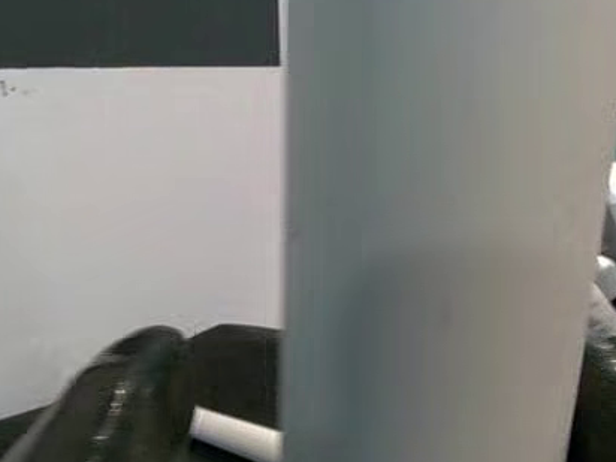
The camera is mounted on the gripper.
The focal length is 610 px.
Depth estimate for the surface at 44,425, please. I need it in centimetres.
6.6 centimetres.
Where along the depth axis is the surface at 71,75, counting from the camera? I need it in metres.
0.563 metres.
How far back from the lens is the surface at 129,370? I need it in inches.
3.0 inches.
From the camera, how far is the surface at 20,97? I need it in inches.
20.8 inches.
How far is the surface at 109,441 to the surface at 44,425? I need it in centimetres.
0.9 centimetres.
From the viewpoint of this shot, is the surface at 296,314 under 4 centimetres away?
Nope.
